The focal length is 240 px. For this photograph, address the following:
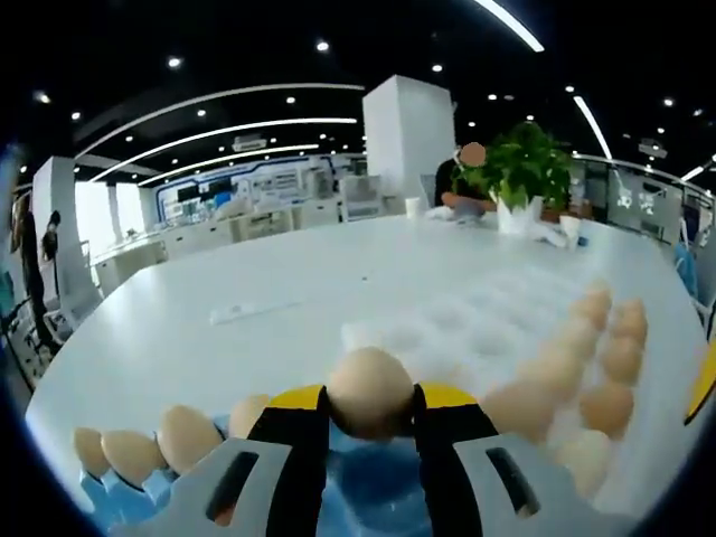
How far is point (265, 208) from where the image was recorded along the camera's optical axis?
8.553 feet

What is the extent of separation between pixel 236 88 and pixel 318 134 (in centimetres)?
276.5

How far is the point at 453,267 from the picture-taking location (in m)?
0.397

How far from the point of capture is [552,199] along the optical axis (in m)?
0.479

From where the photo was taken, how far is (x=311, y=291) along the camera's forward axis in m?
0.350

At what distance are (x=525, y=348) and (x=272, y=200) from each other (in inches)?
126.93

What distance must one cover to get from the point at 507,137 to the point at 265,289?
0.695 meters

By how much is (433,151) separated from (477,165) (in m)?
2.906

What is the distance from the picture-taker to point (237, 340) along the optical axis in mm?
236

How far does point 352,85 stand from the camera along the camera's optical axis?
3063 millimetres

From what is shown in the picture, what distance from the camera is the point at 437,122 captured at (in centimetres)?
292.7

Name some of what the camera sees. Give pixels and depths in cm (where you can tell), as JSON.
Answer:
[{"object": "large white table", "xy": [224, 302], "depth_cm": 32.8}, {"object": "blue egg tray", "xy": [369, 492]}, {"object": "tan egg", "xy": [369, 386], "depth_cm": 8.5}, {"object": "potted plant", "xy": [520, 168], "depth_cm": 44.3}, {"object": "white tray", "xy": [448, 324], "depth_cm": 19.0}]

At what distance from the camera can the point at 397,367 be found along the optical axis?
0.095 meters

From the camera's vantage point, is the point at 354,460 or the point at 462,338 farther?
the point at 462,338

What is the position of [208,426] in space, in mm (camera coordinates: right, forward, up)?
(-84, 86, -81)

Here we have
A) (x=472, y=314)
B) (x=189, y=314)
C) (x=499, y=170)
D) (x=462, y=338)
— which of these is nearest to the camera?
(x=462, y=338)

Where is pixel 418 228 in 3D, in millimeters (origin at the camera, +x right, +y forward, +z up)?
(165, 717, 140)

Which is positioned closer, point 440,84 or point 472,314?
point 472,314
